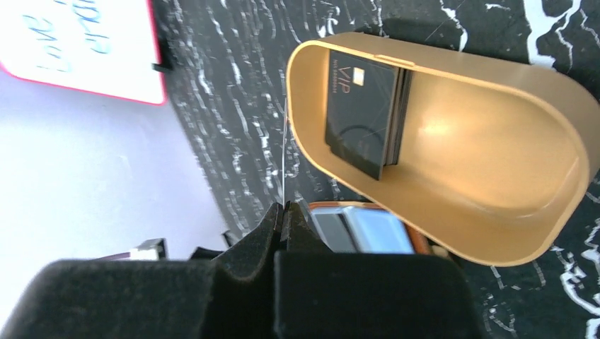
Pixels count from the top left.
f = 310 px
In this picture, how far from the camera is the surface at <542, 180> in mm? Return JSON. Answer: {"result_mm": 164}
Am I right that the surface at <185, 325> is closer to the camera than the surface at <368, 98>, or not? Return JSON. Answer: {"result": true}
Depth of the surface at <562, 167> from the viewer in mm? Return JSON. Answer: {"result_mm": 153}
